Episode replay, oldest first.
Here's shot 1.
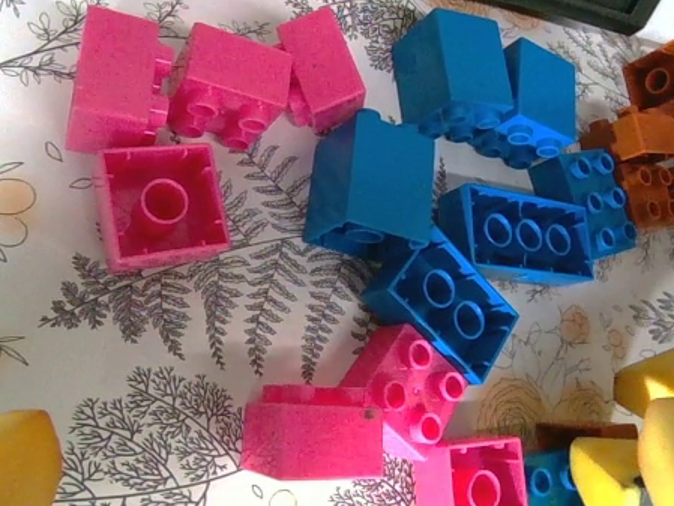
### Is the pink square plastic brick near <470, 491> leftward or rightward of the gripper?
Right.

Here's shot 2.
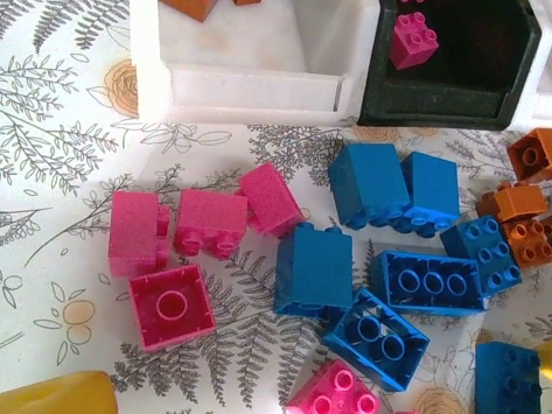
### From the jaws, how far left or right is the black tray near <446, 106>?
0.072 m right.

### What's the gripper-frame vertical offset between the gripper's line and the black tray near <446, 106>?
0.012 m up.

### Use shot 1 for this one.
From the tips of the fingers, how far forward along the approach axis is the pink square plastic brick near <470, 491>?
0.060 m.

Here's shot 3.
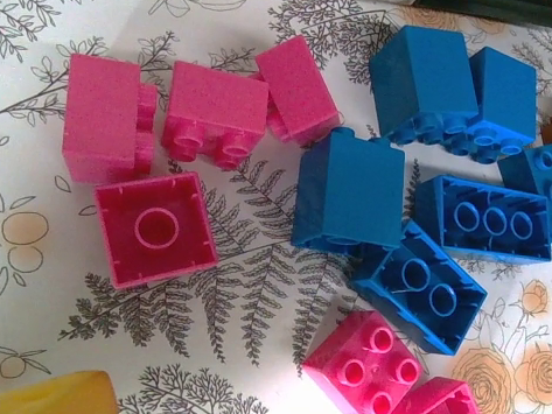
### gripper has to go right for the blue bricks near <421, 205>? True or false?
True.

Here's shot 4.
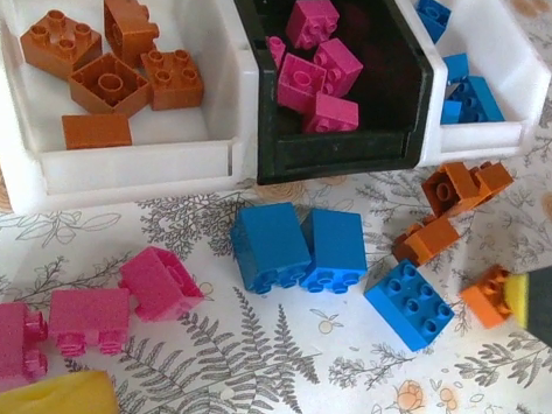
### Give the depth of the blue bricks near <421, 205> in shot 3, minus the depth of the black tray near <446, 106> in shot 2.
-0.093 m.

